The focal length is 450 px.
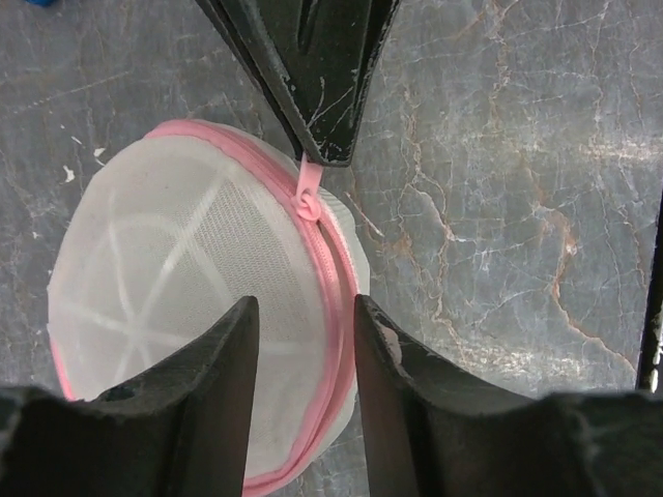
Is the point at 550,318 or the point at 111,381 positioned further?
the point at 550,318

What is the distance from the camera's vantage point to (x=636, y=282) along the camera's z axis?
25.2 centimetres

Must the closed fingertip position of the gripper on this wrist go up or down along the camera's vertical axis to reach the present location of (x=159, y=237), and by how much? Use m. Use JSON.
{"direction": "up", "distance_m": 0.023}

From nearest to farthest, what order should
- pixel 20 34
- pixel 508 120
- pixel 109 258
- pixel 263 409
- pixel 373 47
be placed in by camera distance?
pixel 373 47 < pixel 263 409 < pixel 109 258 < pixel 508 120 < pixel 20 34

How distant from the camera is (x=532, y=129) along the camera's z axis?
0.835 ft

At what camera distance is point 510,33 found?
10.00 inches

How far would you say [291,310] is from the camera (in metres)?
0.146

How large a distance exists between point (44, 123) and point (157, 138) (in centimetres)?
16.0

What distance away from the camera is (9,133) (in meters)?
0.282

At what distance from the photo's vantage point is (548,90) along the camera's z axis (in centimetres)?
25.3

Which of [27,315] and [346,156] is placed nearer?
[346,156]

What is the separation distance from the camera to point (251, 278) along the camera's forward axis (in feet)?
0.494

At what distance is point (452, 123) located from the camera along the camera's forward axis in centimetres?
25.8

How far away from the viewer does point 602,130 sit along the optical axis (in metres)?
0.251

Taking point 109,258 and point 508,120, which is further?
point 508,120

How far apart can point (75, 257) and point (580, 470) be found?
206 millimetres

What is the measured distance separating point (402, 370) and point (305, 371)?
67 mm

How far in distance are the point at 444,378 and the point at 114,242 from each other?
0.146 m

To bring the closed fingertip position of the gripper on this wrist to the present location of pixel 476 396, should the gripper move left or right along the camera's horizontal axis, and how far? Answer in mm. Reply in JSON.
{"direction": "right", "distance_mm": 32}

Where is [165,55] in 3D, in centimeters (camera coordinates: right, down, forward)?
(-10.3, -12.0, 27.2)

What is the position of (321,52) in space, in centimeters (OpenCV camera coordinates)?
(-0.3, -5.2, 11.7)

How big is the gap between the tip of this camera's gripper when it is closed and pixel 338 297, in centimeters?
1.3

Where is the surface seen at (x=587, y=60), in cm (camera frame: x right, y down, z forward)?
(14.0, -10.3, 25.1)

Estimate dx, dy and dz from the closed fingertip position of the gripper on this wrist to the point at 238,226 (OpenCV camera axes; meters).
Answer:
(-0.023, -0.027, 0.004)

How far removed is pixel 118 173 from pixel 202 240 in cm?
5.6

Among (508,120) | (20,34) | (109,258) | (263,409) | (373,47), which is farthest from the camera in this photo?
(20,34)
